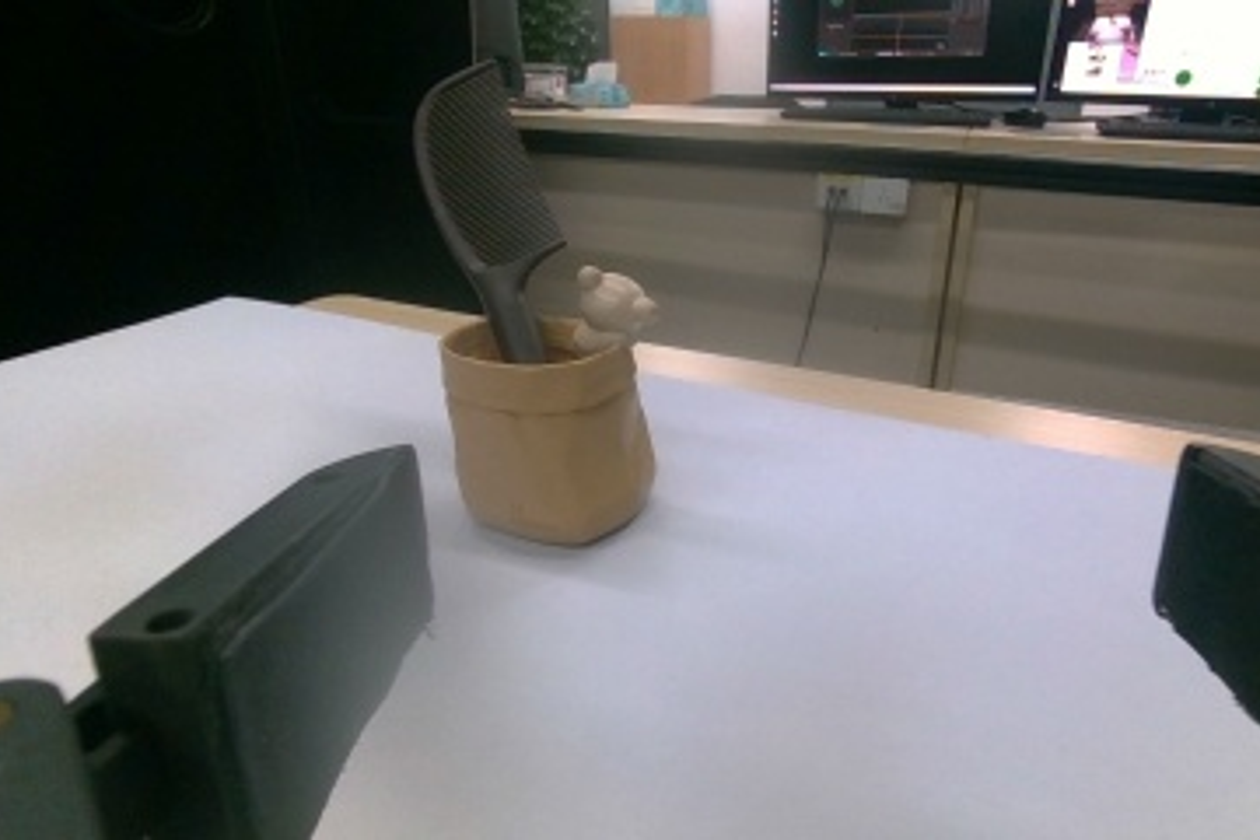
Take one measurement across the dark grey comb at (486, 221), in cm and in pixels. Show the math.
Real size ≈ 4.6 cm
Opposite edges: (445, 237), (543, 200)
Size in the image = √((543 - 445)² + (237 - 200)²) = 105 px
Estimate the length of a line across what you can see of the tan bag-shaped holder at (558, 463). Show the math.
Real size ≈ 7.4 cm
Opposite edges: (456, 442), (640, 416)
Size in the image = √((640 - 456)² + (442 - 416)²) = 186 px
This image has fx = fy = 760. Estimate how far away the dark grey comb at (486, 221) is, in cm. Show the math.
Depth = focal length · real size / size in the image = 760 · 4.6 / 105 = 33.3 cm
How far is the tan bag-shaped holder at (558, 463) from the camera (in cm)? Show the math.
Depth = focal length · real size / size in the image = 760 · 7.4 / 186 = 30.2 cm
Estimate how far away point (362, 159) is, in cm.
139.0
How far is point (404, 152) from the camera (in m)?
1.38
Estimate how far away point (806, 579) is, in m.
0.29
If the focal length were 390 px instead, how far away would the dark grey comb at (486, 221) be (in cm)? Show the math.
Depth = focal length · real size / size in the image = 390 · 4.6 / 105 = 17.1 cm
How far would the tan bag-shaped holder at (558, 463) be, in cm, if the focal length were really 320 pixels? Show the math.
Depth = focal length · real size / size in the image = 320 · 7.4 / 186 = 12.7 cm
